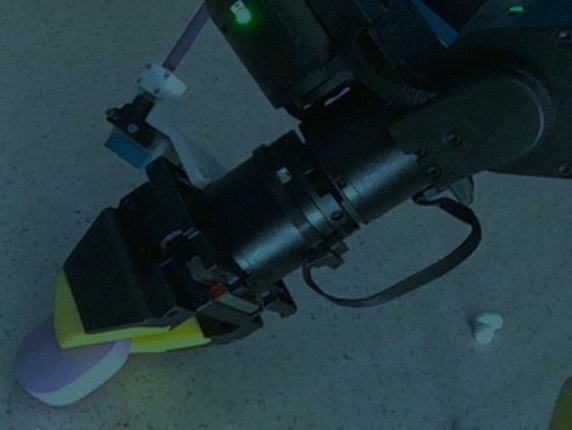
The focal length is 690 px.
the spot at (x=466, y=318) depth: 51.1 cm
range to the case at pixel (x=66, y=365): 33.5 cm
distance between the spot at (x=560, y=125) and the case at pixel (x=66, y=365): 24.3 cm
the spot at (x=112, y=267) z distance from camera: 31.0 cm
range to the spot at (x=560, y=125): 25.2 cm
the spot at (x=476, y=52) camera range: 25.3 cm
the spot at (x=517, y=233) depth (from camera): 60.2 cm
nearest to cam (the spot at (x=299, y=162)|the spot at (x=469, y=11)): the spot at (x=299, y=162)
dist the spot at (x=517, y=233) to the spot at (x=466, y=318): 12.5 cm
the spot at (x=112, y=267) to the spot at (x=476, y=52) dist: 17.7 cm
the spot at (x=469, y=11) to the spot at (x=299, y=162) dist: 59.5 cm
